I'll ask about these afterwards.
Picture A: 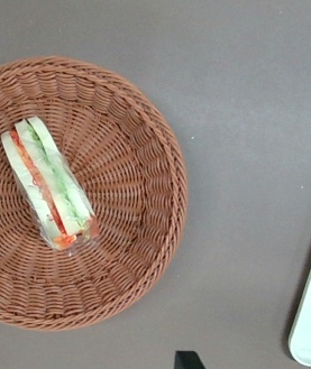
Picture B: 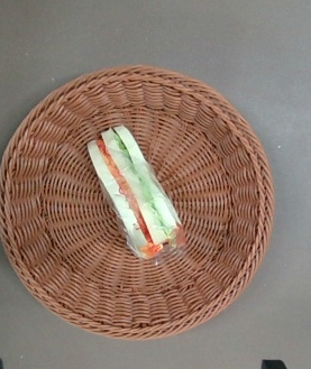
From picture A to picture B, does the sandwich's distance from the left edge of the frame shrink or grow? Grow
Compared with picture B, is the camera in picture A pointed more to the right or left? Right
